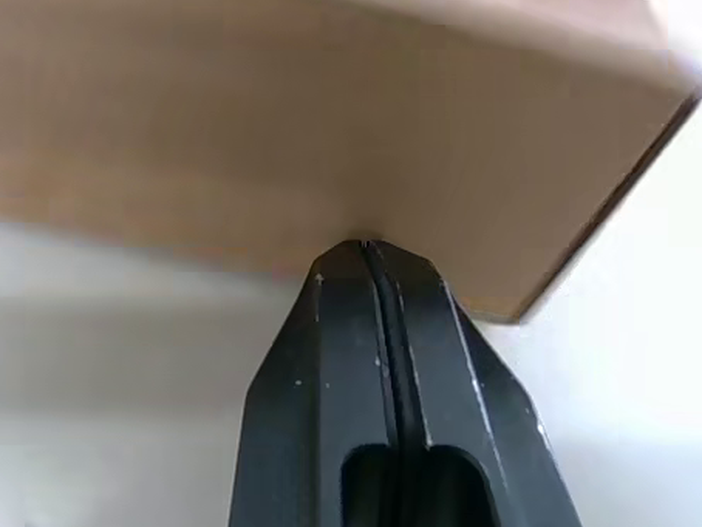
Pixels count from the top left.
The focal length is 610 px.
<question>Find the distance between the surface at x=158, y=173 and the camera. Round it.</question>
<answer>8 cm</answer>
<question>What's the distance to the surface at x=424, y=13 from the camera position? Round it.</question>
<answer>6 cm</answer>
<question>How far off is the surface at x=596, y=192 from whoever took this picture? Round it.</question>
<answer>8 cm</answer>
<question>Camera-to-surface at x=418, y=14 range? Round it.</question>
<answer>6 cm</answer>
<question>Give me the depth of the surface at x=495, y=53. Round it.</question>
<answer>7 cm</answer>
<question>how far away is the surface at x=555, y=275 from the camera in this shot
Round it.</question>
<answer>10 cm</answer>
